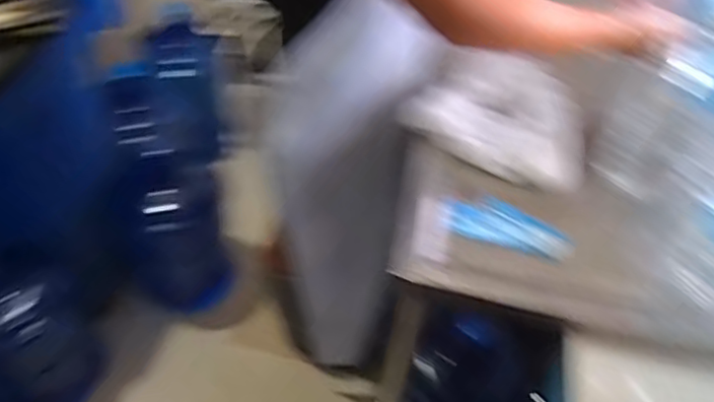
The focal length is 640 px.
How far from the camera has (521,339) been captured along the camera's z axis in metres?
1.087

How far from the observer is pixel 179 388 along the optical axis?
5.041ft

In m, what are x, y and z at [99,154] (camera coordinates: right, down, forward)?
(-0.637, -0.114, 1.578)

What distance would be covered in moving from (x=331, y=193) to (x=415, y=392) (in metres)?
0.403

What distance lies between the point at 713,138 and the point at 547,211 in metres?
0.200

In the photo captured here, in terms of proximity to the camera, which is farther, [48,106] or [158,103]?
[158,103]

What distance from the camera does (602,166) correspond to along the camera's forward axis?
805 mm

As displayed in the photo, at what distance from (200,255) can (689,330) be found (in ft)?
3.800

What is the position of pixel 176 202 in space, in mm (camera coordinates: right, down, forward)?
(-412, 3, 1458)

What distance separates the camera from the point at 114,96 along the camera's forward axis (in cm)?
152.2

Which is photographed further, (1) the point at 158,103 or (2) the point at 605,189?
(1) the point at 158,103

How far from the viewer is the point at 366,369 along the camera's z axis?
1.411 meters

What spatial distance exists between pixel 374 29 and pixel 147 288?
3.269 feet

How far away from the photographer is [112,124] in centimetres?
156.0

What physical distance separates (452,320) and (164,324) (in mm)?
778

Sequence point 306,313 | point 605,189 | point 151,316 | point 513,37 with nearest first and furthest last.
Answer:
point 513,37, point 605,189, point 306,313, point 151,316

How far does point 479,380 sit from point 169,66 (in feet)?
3.623

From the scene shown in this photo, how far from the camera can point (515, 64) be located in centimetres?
94.8

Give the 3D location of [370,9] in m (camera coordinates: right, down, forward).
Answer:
(0.017, -0.243, 0.808)

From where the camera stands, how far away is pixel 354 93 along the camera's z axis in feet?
2.986

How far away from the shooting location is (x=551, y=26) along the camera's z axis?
70.7 cm

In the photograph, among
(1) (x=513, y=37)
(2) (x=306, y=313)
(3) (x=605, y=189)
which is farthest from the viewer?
(2) (x=306, y=313)

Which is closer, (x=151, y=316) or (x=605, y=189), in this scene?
(x=605, y=189)
